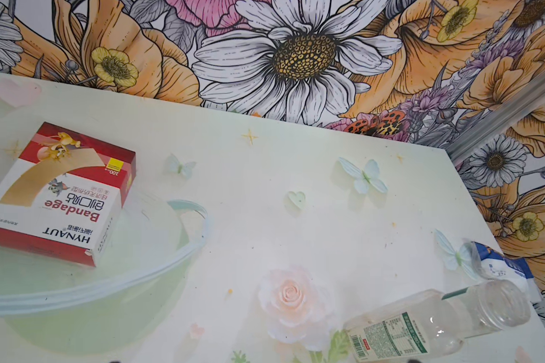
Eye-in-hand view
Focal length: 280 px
From the viewpoint of this photo, the bandage box is 28.7 centimetres away.
Judging from the image, the bottle is about 19.4 centimetres long.
Straight-line distance, the bottle at (419, 327) to the bandage box at (50, 211): 39.5 centimetres.
